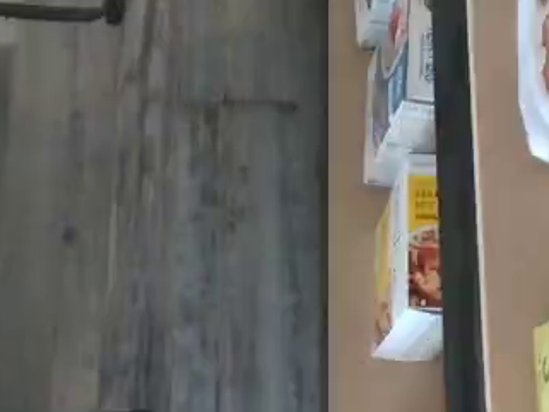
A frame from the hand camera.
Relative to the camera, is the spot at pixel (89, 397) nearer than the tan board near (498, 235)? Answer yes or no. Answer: no
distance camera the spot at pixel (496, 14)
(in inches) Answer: 14.8 inches
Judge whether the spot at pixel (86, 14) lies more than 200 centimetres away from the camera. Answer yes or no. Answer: no
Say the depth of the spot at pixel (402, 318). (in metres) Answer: 0.827 metres
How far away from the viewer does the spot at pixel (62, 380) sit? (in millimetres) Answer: 1043 millimetres
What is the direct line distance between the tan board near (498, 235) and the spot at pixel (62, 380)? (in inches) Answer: 30.4 inches
